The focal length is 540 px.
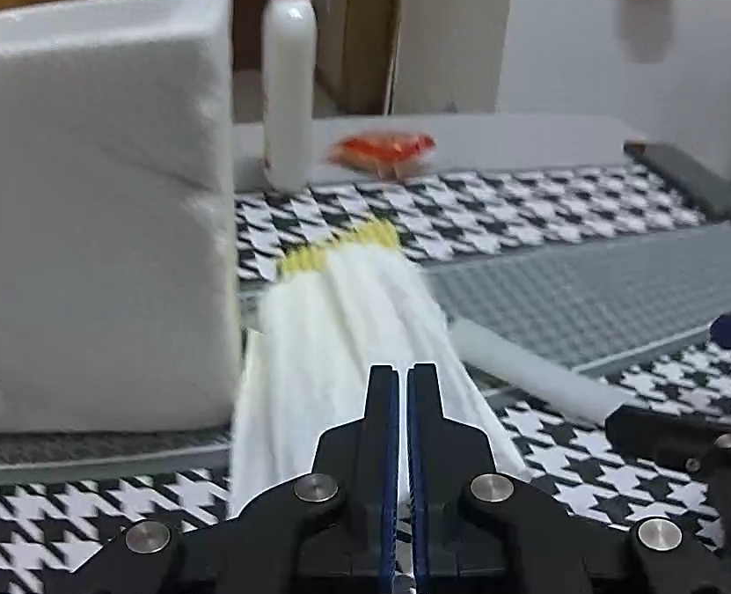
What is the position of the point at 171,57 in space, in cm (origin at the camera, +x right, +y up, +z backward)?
(-5.5, 6.4, -13.3)

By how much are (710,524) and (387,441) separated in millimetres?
180

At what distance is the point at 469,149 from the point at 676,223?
207 mm

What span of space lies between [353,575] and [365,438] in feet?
0.105

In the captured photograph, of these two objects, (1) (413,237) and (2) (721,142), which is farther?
(2) (721,142)

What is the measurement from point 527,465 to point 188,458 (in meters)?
0.142

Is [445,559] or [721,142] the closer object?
[445,559]

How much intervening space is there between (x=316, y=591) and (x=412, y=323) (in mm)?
156

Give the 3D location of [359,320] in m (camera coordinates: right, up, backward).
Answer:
(-0.003, -0.010, -0.222)

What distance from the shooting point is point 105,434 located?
0.215 meters

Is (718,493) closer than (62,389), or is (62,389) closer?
(718,493)

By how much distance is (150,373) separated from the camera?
0.197 metres

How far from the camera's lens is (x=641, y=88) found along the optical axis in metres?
1.496

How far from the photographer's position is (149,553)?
0.221ft

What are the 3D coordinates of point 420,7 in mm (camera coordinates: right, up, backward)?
(192, 1047, -1763)

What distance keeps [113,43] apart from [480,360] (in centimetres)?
21.3

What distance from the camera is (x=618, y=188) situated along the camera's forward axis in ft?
1.492

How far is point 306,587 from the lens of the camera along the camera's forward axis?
71 millimetres

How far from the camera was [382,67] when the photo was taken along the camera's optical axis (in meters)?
2.725

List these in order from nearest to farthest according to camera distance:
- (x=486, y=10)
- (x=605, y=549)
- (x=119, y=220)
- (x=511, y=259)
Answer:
(x=605, y=549), (x=119, y=220), (x=511, y=259), (x=486, y=10)

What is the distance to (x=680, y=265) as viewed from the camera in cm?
35.1

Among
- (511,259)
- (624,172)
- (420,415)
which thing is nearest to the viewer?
(420,415)

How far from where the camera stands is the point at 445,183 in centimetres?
43.4
